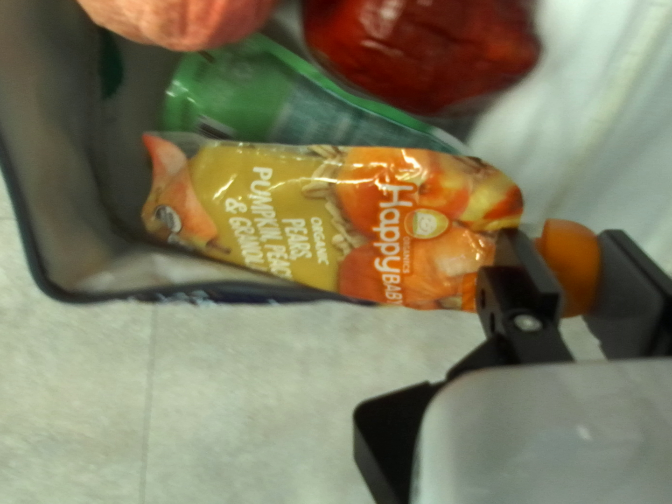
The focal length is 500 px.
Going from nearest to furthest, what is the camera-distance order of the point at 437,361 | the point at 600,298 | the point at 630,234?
the point at 600,298 → the point at 630,234 → the point at 437,361

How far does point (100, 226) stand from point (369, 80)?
0.387ft

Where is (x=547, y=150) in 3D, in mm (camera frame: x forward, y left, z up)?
(227, -97, 47)

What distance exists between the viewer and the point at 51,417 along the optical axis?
0.31m

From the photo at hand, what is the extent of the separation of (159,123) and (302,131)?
5.9 centimetres

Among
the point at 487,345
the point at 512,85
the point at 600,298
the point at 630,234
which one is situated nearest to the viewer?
the point at 487,345

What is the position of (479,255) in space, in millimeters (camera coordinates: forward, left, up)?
(158, -46, -1)

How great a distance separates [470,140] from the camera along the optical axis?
0.745ft

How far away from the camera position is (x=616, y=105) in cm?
22.0

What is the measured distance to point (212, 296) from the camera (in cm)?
19.3

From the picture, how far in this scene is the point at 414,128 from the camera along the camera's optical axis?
22.1 centimetres

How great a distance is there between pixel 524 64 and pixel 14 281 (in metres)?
0.26

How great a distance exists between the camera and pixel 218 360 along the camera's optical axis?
31.7 cm

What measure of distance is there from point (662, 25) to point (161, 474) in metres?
0.40

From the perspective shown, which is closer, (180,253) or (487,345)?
(487,345)

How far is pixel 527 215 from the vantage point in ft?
0.81

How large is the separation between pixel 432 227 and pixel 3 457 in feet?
1.05

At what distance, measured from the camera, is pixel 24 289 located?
0.26m

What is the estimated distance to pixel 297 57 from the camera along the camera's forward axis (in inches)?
8.27

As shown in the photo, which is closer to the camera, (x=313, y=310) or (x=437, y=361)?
(x=313, y=310)

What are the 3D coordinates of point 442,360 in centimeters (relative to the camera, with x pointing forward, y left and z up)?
(36.4, -7.8, -8.0)

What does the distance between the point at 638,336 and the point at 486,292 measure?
0.127 feet

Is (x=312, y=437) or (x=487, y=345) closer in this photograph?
(x=487, y=345)
